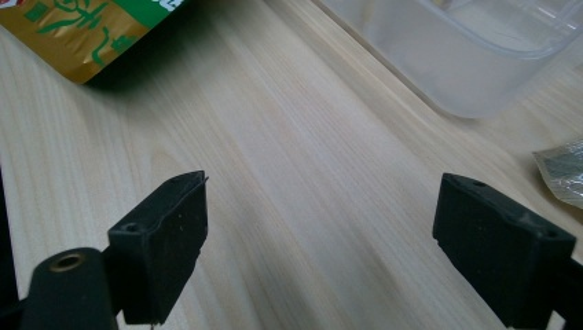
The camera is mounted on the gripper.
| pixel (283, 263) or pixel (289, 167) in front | Pixel (283, 263). |
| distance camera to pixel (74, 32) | 18.9 cm. |
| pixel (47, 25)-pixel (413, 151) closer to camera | Pixel (413, 151). |
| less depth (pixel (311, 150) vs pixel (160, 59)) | Pixel (311, 150). |
